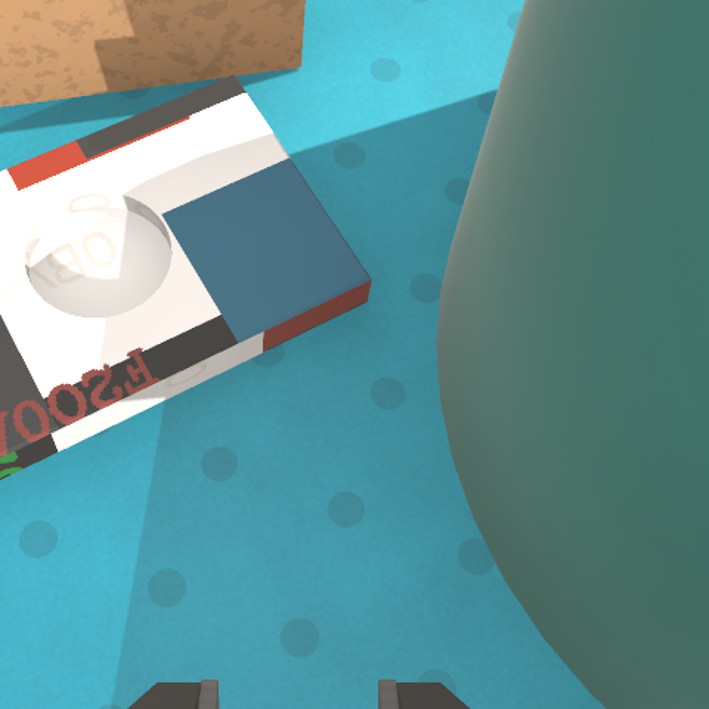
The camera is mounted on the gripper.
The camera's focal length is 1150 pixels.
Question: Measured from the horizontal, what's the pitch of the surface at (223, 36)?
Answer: 90°.

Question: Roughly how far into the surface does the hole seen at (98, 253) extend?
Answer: 0.5 centimetres.

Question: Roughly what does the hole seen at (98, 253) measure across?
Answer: 2.4 centimetres.

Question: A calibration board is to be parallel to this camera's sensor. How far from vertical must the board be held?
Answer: 63°.

